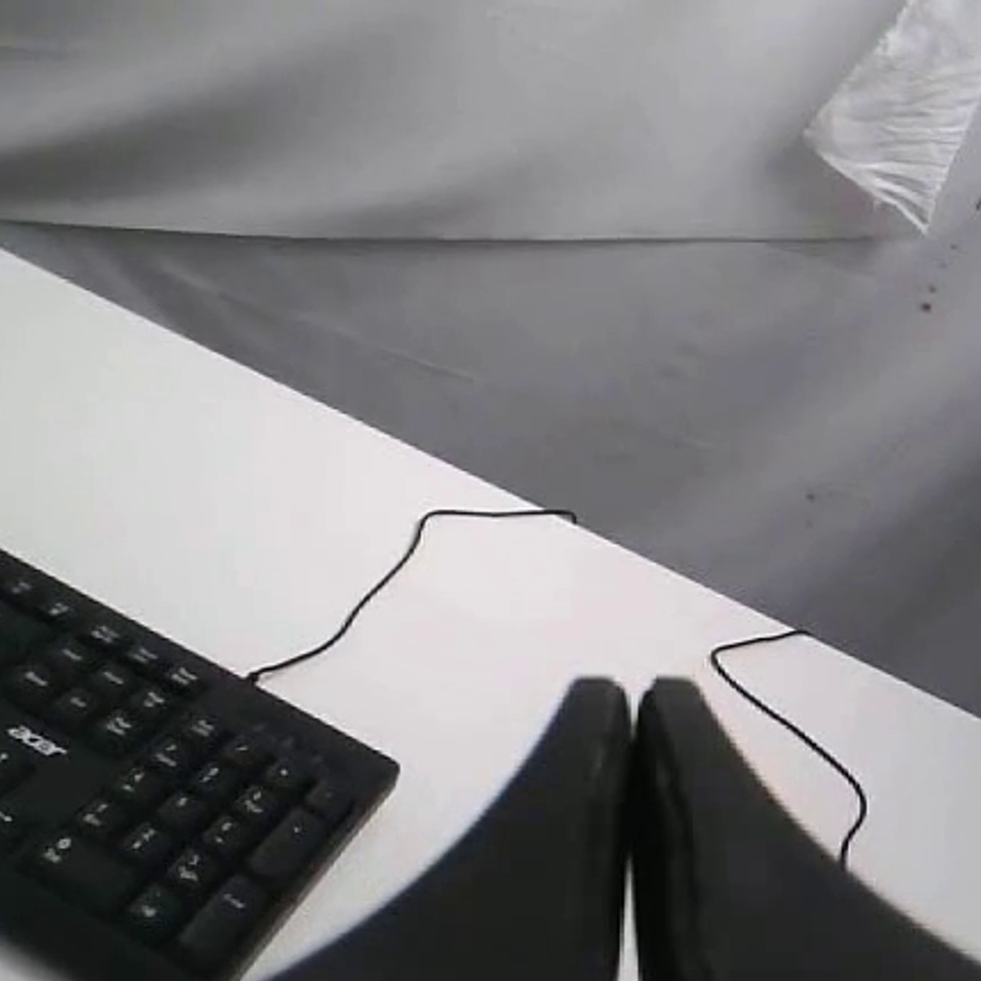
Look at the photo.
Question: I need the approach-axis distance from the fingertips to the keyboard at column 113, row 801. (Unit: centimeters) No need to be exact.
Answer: About 24 centimeters

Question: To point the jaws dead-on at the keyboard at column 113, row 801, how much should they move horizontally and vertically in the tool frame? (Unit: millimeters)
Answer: Left by 178 millimeters; down by 166 millimeters

